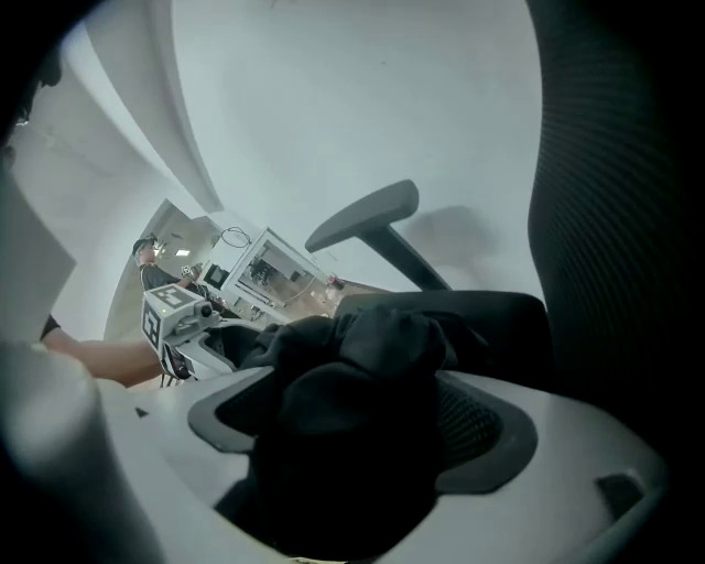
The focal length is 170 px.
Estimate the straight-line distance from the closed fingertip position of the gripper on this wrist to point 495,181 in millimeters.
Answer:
276

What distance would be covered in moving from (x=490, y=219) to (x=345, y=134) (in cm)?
27.7

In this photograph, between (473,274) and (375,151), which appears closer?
(375,151)

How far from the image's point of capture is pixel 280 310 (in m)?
2.002

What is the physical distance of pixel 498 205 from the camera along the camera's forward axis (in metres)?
0.183

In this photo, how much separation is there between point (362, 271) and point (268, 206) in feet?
1.894

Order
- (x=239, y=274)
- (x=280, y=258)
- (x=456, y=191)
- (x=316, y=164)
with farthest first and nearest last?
1. (x=280, y=258)
2. (x=239, y=274)
3. (x=316, y=164)
4. (x=456, y=191)

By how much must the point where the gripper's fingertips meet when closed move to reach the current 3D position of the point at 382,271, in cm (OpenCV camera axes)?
(12.8, -10.2, 56.7)

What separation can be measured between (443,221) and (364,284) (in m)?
0.733

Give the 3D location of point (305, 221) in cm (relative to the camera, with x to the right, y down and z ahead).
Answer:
(-20.0, -26.0, 66.6)

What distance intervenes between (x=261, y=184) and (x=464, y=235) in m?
0.699

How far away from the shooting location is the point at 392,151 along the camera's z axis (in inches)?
8.52

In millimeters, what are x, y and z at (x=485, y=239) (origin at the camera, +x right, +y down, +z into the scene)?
(239, -80, 251)

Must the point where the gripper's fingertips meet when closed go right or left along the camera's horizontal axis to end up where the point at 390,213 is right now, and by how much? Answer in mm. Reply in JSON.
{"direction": "right", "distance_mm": 51}

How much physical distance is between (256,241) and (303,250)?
367 millimetres

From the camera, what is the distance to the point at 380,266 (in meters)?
0.643

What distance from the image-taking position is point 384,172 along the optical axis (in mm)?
261

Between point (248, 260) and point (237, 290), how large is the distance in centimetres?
23.0

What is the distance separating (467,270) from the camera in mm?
357

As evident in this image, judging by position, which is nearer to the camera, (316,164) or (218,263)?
(316,164)

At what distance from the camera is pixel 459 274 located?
0.392 meters

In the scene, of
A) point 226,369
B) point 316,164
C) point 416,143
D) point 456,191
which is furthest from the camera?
point 316,164

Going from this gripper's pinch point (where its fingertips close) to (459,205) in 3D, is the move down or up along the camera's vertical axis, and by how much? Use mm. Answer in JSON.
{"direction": "up", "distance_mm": 180}

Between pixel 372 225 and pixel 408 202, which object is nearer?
pixel 408 202

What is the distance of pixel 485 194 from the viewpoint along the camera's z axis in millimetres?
185

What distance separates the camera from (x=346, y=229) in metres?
0.245

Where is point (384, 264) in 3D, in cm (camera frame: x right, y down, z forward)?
(11.9, -6.9, 61.3)
